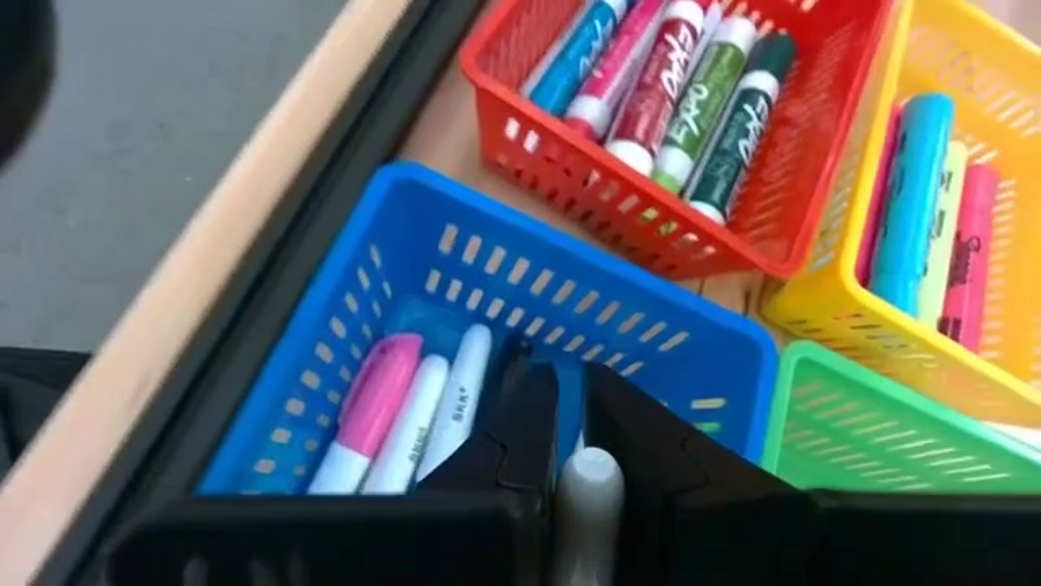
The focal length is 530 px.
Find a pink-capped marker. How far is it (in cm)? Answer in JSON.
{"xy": [366, 415], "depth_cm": 14.8}
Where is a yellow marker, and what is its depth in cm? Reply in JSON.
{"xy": [949, 202], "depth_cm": 22.6}
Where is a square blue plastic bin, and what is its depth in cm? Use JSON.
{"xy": [443, 261], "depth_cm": 15.3}
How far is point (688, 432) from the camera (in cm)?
7.4
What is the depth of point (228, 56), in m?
1.067
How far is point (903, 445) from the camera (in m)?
0.165
